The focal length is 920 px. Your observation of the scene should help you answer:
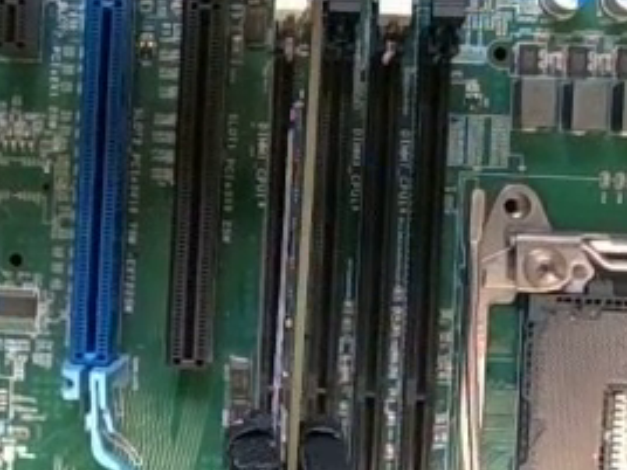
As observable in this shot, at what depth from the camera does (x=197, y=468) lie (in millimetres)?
200

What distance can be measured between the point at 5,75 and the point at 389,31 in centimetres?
8.3

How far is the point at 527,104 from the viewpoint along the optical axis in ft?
0.644

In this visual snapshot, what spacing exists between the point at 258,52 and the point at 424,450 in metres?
0.091

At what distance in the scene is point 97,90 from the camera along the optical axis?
0.612 ft

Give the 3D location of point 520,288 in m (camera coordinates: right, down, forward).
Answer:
(0.042, 0.011, 0.197)

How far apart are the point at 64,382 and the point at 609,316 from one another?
0.374 feet

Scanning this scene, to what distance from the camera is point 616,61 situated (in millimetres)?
200

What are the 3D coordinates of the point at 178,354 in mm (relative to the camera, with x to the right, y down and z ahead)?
(-28, 25, 191)

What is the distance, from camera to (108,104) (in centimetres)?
18.7

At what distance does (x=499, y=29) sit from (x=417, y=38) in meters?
0.018

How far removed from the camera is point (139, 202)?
7.79 inches

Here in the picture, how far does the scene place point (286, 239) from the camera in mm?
197

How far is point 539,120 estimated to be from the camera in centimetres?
19.6

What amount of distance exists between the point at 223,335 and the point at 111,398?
0.090 ft

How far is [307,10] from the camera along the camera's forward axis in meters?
0.185

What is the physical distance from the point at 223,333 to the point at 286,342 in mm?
14

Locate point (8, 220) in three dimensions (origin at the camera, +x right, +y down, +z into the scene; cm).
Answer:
(-6.7, -0.3, 19.7)
